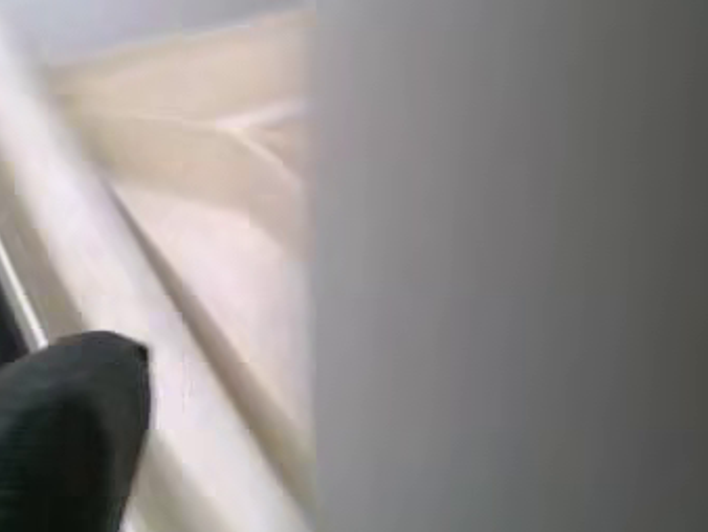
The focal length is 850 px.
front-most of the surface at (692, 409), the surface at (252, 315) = the surface at (692, 409)
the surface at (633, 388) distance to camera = 109 millimeters
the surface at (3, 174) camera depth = 342 millimeters
